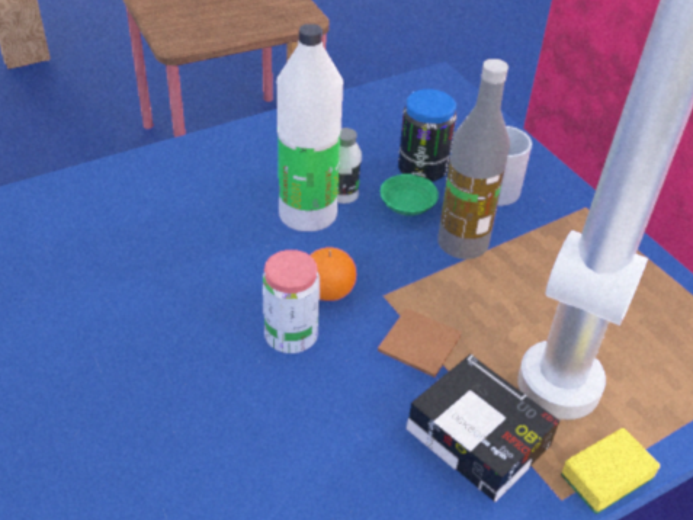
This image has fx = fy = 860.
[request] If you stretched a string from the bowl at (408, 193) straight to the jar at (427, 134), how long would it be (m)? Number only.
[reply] 0.10
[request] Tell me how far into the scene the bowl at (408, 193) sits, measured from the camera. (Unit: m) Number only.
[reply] 1.35
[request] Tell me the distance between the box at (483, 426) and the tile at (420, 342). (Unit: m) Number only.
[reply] 0.18
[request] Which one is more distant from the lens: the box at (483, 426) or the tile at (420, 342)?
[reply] tile
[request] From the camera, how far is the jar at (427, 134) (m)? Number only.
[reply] 1.31
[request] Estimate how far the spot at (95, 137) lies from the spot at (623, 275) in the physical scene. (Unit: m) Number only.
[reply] 1.92
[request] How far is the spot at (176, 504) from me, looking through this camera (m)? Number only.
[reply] 0.96
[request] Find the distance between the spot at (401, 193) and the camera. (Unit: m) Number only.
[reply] 1.35
